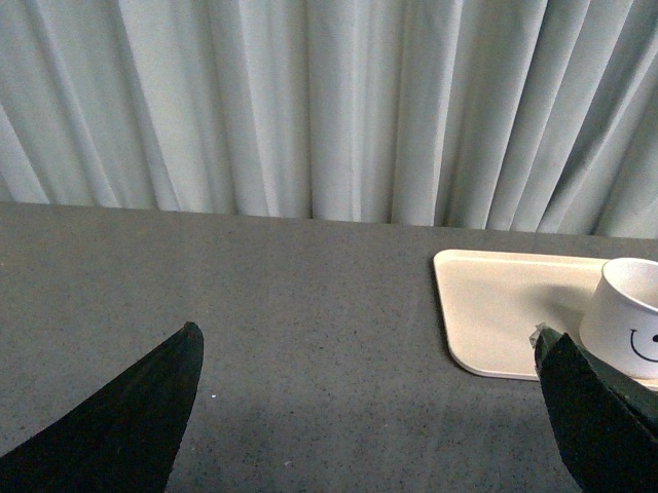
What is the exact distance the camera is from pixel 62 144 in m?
0.677

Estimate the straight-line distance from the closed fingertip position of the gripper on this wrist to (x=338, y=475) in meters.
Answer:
0.257

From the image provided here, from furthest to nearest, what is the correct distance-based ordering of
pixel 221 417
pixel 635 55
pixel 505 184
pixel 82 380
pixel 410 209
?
1. pixel 410 209
2. pixel 505 184
3. pixel 635 55
4. pixel 82 380
5. pixel 221 417

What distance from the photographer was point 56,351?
1.380 feet

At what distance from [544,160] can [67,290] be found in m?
0.667

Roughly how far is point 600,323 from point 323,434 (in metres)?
0.276

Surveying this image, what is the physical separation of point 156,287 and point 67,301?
103 millimetres

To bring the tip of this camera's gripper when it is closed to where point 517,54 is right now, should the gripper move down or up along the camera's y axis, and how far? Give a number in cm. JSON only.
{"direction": "up", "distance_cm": 26.5}

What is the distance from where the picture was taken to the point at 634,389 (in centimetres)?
7.6

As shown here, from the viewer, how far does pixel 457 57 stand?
54.0 cm

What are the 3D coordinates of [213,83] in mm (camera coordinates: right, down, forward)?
(-169, -248, 600)

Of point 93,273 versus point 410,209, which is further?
point 410,209

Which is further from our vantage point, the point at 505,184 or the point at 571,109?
the point at 505,184

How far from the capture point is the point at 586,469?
8.2 centimetres

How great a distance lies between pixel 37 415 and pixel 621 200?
0.788m

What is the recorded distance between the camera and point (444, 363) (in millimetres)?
413

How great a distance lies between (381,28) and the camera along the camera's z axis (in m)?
0.541

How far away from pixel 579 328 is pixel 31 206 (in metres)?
0.881

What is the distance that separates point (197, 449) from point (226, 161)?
471 mm

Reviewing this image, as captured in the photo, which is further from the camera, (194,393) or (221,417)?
(221,417)

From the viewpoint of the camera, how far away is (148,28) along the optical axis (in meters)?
0.535

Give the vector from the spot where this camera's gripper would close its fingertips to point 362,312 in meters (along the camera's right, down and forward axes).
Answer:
(0.031, 0.049, 0.381)

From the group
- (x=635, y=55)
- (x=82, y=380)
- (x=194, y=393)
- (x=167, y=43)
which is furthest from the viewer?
(x=167, y=43)

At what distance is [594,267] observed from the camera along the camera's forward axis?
567 mm

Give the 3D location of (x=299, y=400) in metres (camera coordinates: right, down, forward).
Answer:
(-0.026, 0.134, 0.371)

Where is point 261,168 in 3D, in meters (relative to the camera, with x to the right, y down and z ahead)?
(-0.105, -0.131, 0.643)

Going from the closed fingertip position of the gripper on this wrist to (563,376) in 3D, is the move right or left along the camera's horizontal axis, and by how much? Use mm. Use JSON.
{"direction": "right", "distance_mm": 42}
